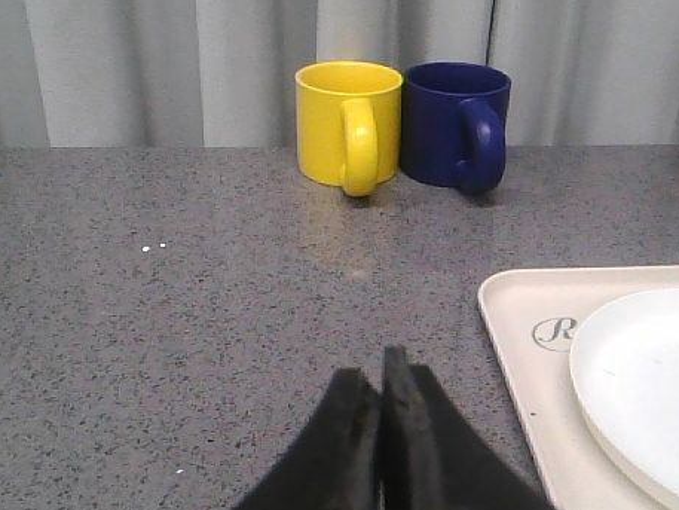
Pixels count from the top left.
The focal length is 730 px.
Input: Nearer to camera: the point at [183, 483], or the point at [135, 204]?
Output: The point at [183, 483]
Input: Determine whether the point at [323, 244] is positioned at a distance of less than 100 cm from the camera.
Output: Yep
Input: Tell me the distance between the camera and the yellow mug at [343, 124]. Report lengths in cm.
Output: 56 cm
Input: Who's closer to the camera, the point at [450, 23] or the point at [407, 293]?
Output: The point at [407, 293]
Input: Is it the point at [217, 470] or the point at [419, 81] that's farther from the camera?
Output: The point at [419, 81]
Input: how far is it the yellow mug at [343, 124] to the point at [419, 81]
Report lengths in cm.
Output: 11 cm
